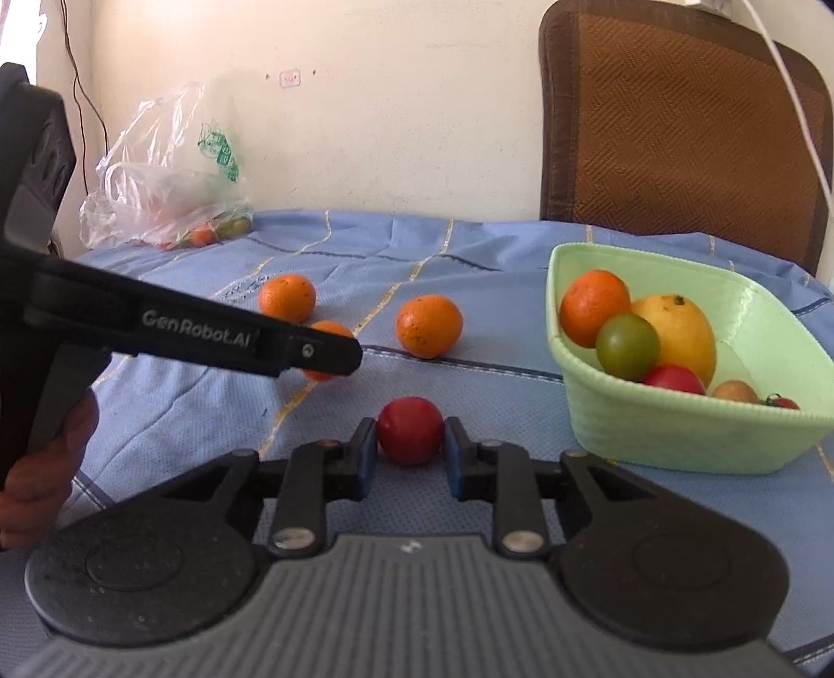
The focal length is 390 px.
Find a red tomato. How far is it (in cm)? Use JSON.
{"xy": [409, 437], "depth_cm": 13.1}
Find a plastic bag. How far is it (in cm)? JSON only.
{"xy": [167, 172], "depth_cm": 41.3}
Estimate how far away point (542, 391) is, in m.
0.195
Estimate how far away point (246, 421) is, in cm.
18.2
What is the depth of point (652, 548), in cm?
4.7
